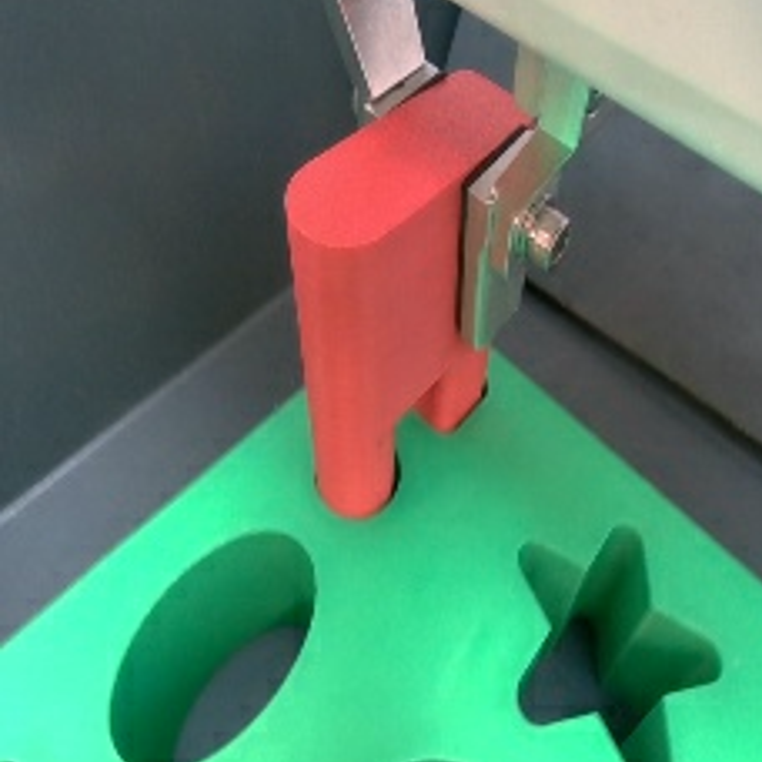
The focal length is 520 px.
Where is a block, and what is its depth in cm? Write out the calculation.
Position in the image: (436, 596)
Opposite edges: (78, 583), (760, 583)
Size in pixels = 760 - 78 = 682 px
Physical size ≈ 19.4 cm
Depth = focal length × physical size / size in pixels = 520 × 19.4 / 682 = 14.8 cm
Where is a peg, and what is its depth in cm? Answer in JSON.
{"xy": [362, 295], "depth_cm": 10.6}
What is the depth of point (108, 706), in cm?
12.6
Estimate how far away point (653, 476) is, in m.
0.232
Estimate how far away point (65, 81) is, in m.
0.187
